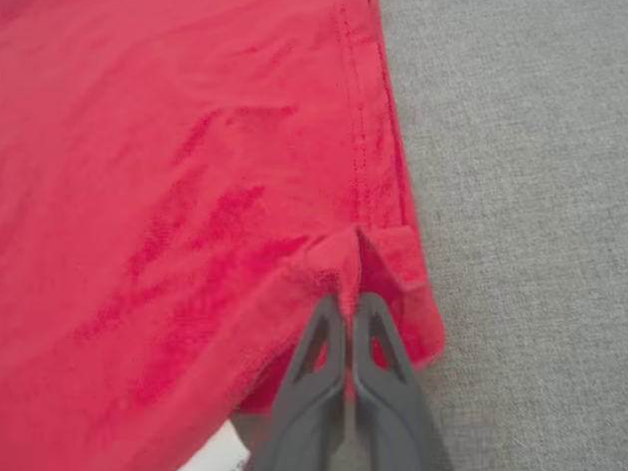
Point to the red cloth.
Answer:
(367, 252)

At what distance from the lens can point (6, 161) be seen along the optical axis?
0.252 meters

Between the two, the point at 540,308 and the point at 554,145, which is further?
the point at 554,145

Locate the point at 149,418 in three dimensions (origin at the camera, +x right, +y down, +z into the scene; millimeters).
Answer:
(-55, 61, 161)

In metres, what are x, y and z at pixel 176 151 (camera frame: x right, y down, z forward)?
(-0.059, -0.036, 0.224)

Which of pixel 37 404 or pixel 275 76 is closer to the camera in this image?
pixel 37 404

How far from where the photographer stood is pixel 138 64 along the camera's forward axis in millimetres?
267

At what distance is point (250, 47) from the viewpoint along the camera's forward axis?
25.6 centimetres

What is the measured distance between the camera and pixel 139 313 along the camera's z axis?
0.187 meters

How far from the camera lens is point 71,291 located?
0.201 m

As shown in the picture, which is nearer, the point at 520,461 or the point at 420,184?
the point at 520,461

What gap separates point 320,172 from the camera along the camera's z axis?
7.93 inches

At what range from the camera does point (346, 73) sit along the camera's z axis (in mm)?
230

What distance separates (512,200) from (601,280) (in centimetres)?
4.4

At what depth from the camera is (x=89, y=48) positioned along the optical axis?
0.287 meters

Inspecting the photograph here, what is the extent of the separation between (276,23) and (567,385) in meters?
0.218

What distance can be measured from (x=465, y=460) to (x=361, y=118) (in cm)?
14.2

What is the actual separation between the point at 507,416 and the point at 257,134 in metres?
0.151
